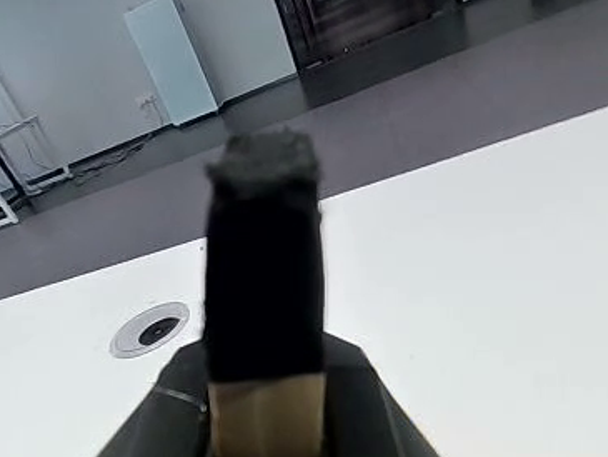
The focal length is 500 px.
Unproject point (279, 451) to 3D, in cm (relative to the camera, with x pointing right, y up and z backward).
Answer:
(-0.3, -2.7, -5.9)

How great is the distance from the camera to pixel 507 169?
0.353 meters

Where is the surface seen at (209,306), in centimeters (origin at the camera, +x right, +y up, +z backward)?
(-1.1, -0.9, -5.7)

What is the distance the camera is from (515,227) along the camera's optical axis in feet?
0.931

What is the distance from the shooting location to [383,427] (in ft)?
0.201

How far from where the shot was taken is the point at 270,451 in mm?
59

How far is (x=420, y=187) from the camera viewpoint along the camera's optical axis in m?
0.374

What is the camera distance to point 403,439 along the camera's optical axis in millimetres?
60

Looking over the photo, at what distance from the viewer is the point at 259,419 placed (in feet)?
0.191

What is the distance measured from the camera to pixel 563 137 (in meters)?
0.366

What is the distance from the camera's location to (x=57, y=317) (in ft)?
1.295
